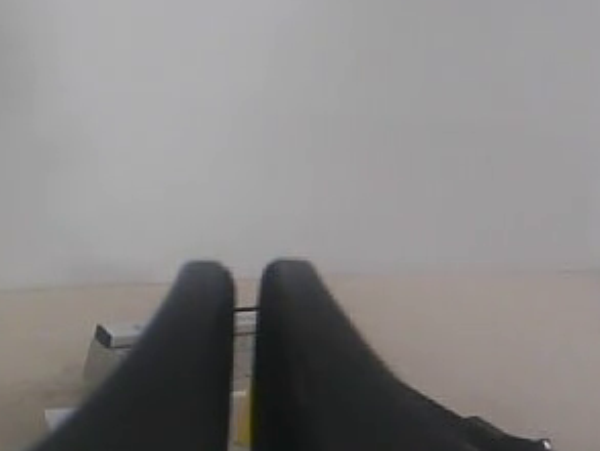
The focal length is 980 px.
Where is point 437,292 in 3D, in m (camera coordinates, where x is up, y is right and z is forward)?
(-0.068, 0.142, 1.052)

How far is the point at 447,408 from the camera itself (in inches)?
31.72

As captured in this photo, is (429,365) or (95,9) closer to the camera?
(95,9)

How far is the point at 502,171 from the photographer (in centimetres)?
109.8

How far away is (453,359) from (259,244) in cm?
20.1

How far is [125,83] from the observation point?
29.99 inches

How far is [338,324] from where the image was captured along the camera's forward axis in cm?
9.9

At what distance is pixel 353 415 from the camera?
0.083 metres

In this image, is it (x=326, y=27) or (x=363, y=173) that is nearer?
(x=326, y=27)

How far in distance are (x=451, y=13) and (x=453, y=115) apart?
11.5 cm

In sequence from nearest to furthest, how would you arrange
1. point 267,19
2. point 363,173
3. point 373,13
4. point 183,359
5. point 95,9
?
point 183,359 → point 95,9 → point 267,19 → point 373,13 → point 363,173

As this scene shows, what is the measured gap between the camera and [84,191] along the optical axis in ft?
2.577

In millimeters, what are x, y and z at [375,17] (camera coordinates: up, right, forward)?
(189, 70, 890)

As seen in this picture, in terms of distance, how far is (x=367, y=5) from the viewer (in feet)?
2.876

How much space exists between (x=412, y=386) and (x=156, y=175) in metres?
0.269

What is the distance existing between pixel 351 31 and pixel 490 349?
0.321 m

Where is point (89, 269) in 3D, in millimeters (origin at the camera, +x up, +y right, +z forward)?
(-36, -175, 822)

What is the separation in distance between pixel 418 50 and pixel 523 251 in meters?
0.347

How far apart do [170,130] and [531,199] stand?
507 mm

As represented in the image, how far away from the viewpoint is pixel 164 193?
83.4 cm

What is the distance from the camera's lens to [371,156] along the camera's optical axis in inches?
38.12

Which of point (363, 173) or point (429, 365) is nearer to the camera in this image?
point (429, 365)

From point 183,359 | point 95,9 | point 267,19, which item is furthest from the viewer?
point 267,19
